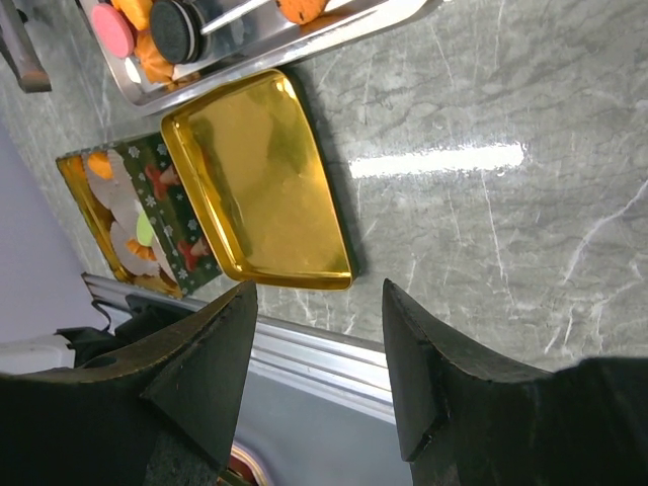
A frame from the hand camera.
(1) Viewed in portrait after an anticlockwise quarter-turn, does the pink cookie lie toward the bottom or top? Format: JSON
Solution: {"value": "bottom"}
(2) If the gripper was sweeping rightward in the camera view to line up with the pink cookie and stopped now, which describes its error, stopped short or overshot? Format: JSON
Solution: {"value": "overshot"}
